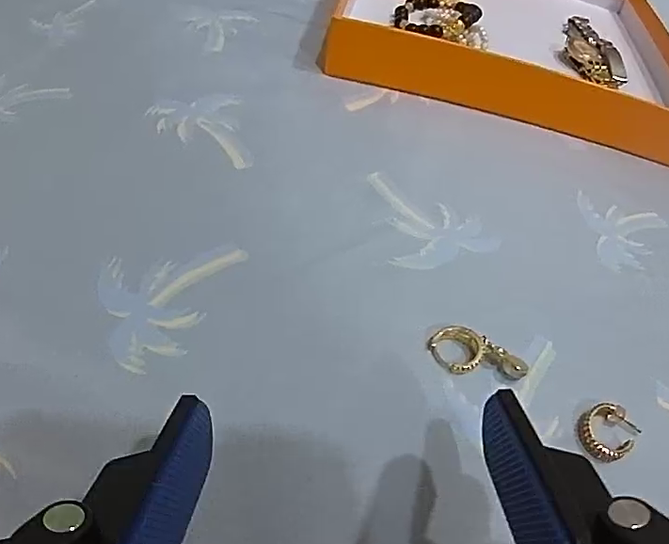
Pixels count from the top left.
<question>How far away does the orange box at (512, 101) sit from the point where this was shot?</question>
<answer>Roughly 0.252 meters.</answer>
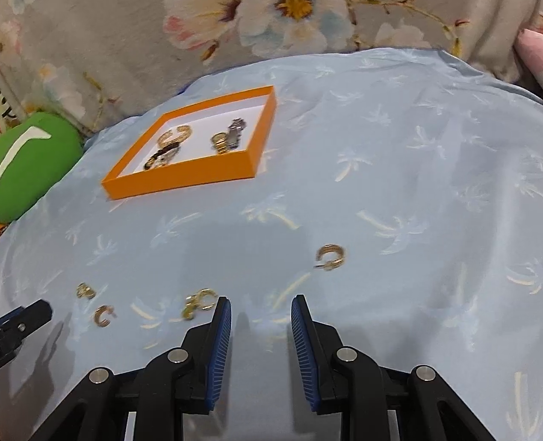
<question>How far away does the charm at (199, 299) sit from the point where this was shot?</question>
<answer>Roughly 0.163 meters.</answer>
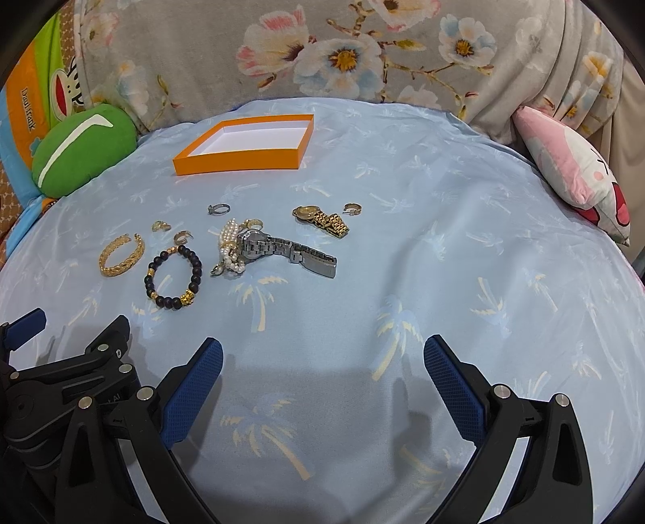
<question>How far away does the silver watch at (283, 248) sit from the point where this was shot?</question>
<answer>Roughly 0.197 meters.</answer>
